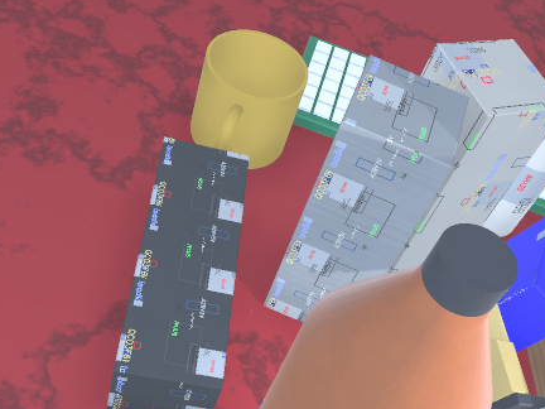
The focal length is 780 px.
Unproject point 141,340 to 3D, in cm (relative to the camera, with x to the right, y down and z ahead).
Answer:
(-8.4, 8.7, 49.9)

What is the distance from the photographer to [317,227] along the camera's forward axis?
0.535 meters

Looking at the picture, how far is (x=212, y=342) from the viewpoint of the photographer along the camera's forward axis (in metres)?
0.511

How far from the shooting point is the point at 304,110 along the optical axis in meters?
0.757

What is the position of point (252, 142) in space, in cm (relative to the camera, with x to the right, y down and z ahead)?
(-1.7, -5.4, 68.2)

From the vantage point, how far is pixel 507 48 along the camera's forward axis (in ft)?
1.857

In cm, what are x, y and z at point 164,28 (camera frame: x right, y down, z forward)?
(-10.9, -17.8, 80.8)

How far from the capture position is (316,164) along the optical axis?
73.4cm

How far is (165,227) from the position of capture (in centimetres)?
56.3

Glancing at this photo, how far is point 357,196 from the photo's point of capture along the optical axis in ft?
1.652

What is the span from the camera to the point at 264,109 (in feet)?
2.145

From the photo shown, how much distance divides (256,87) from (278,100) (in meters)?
0.100

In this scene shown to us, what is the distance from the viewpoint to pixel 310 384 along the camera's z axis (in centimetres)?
31.0
